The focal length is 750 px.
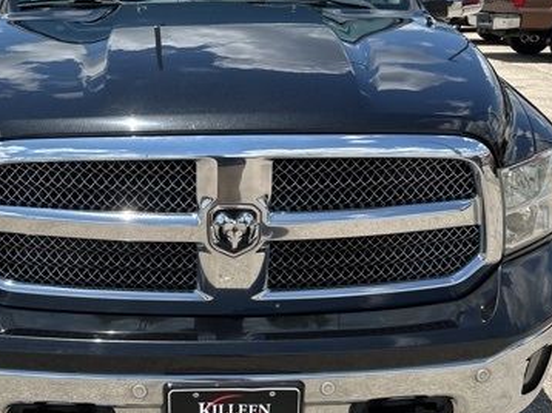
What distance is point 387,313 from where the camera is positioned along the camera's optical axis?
1944 mm

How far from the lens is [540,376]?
7.19 ft

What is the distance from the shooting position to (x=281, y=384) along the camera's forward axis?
1.83 meters

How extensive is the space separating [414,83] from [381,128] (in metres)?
0.26

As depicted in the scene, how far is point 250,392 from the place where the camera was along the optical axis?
183 cm

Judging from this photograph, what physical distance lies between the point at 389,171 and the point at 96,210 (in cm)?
74

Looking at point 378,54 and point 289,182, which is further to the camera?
point 378,54

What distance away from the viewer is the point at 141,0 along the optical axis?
3.03 meters

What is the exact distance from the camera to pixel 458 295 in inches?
79.0

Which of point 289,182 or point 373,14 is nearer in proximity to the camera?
point 289,182

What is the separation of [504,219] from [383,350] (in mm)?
492

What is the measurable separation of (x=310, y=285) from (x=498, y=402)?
23.4 inches

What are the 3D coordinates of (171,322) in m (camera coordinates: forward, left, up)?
(1.85, 0.26, -0.29)

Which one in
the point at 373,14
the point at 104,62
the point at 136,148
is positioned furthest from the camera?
the point at 373,14

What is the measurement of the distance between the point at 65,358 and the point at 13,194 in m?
0.42

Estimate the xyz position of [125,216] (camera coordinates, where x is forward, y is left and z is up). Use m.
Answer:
(1.81, 0.37, -0.02)

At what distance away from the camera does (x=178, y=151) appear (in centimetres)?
176

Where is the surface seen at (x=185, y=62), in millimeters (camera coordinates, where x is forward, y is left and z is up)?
(2090, 253, 404)

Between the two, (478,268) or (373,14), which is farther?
(373,14)

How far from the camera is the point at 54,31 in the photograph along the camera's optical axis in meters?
2.51

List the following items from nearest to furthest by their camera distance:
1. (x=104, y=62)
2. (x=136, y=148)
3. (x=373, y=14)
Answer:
(x=136, y=148), (x=104, y=62), (x=373, y=14)

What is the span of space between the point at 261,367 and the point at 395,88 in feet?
2.66

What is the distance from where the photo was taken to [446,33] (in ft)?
8.97
